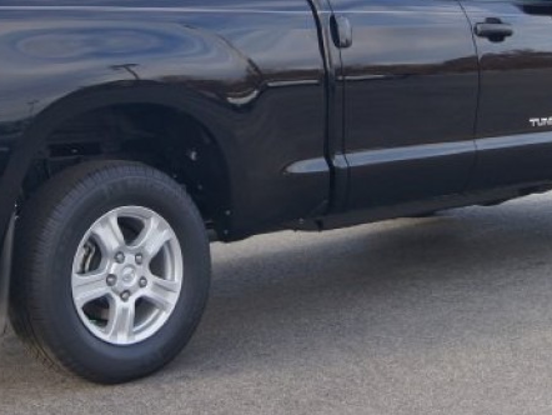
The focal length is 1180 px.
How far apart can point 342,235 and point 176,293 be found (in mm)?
3063

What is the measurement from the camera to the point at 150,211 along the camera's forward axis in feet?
14.9

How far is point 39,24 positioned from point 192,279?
1.18 meters

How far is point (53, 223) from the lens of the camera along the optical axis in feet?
14.0

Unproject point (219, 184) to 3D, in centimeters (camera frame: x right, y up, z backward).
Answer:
(-24, 10, -494)

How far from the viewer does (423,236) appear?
24.4 feet

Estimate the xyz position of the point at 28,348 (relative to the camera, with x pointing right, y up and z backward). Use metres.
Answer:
(-0.99, -0.56, -4.69)

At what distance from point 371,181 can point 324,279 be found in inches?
46.0

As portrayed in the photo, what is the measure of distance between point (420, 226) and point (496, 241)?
2.12ft

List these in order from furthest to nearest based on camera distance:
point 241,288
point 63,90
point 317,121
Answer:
point 241,288
point 317,121
point 63,90

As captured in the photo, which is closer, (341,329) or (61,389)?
(61,389)

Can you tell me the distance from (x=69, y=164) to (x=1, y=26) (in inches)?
30.5

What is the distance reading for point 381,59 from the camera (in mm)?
5343

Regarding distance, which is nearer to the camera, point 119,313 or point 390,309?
point 119,313

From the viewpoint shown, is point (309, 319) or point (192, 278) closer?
point (192, 278)

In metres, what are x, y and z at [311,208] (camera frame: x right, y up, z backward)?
(0.15, 0.00, -5.20)

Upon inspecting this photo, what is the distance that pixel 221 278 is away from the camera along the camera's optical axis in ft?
21.2

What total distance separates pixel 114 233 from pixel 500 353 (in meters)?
1.67

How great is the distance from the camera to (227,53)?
4.77 m

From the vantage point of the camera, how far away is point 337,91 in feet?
16.9

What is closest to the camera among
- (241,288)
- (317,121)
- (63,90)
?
(63,90)

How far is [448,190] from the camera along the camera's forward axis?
19.0ft

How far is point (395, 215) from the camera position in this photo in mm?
5664
